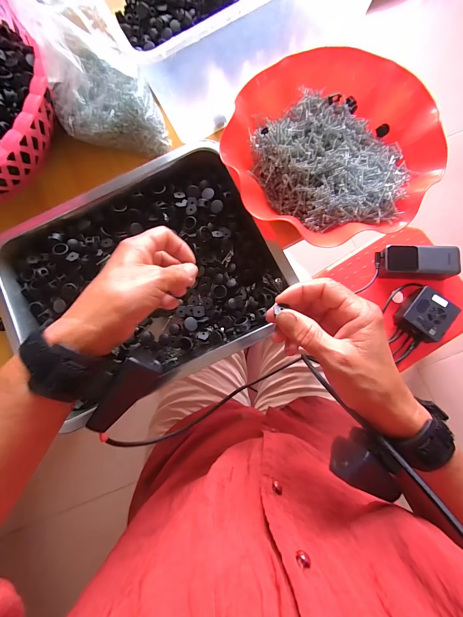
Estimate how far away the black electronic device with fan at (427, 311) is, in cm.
51.9
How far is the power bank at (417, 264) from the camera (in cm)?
52.8
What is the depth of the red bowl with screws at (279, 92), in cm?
32.3
